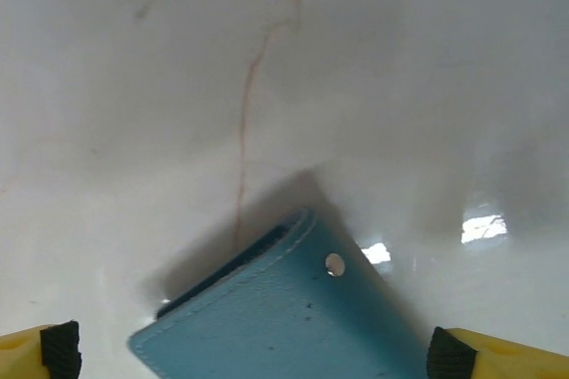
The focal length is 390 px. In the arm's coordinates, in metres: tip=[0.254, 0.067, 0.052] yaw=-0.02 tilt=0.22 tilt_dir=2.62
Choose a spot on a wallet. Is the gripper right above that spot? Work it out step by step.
Wallet: pixel (288, 349)
Spot straight below the gripper: (266, 301)
Error right in the picture ≈ 0.007 m
Error up in the picture ≈ -0.017 m
Picture right, in the arm's axes = (cos(yaw), sin(yaw)) = (cos(-0.02), sin(-0.02)) = (1.000, -0.020)
Picture up, in the arm's axes = (-sin(yaw), cos(yaw)) = (0.020, 1.000)
Move = error right * picture right + error up * picture up = 0.007 * (1.000, -0.020) + (-0.017) * (0.020, 1.000) = (0.007, -0.017) m
New position = tip + move = (0.254, 0.067) + (0.007, -0.017) = (0.261, 0.050) m
Length of the move = sqrt(0.007^2 + (-0.017)^2) = 0.018 m
Lined up (within 0.02 m)? 0.018 < 0.02, so yes
